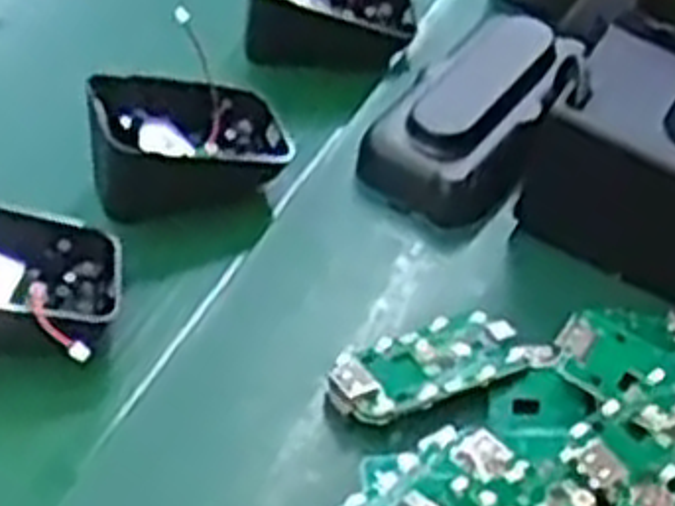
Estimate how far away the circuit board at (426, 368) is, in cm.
44.8
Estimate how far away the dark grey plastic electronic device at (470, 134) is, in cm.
52.0
